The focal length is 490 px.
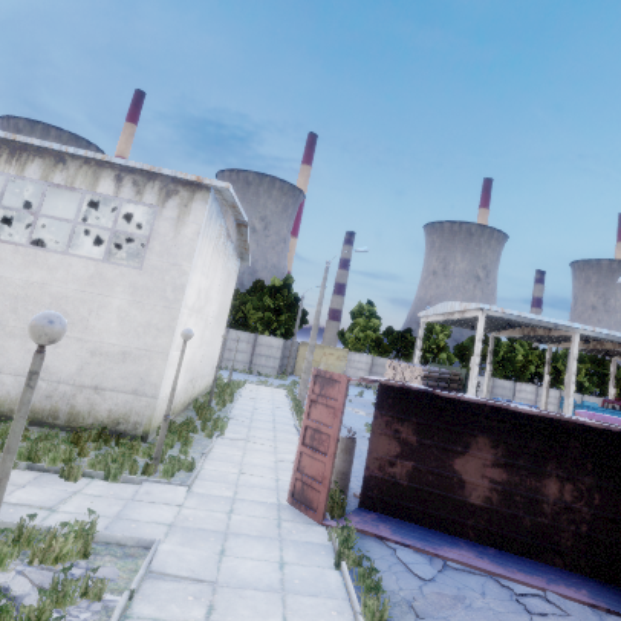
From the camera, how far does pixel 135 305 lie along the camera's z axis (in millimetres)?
15547

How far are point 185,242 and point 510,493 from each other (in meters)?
11.4

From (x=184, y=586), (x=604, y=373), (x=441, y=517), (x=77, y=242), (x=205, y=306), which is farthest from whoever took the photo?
(x=604, y=373)

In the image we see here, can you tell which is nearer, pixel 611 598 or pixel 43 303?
pixel 611 598

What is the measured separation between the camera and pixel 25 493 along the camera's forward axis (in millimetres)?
10130

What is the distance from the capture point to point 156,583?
763 centimetres

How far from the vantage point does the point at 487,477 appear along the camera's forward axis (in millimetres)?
10955

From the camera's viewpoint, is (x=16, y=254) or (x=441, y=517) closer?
(x=441, y=517)

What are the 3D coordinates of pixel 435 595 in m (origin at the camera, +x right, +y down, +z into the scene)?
(2.06, 4.54, 8.28)

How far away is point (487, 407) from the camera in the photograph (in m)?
11.1

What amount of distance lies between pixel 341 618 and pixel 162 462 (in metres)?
7.43

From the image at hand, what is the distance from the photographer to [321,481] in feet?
35.7

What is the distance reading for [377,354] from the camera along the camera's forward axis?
65.5m

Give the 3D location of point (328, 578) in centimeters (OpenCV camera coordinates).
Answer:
(35, 430, 852)

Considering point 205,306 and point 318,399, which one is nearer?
point 318,399

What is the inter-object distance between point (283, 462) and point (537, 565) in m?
7.81

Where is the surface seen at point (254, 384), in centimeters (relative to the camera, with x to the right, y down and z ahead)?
(-397, 538, 3846)

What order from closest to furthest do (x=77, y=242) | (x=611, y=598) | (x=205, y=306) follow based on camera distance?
1. (x=611, y=598)
2. (x=205, y=306)
3. (x=77, y=242)

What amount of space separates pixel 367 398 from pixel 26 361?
32.3 metres

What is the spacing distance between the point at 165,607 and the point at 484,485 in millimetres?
6910

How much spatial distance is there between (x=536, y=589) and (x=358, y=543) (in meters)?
3.34

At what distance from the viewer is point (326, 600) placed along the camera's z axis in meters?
7.82

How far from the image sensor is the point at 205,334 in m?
23.0
